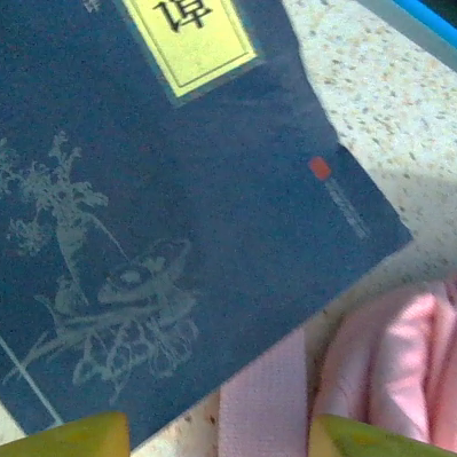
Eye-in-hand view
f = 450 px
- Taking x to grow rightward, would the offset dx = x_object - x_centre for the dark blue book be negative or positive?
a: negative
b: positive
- a
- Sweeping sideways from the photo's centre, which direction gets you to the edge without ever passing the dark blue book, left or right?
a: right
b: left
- a
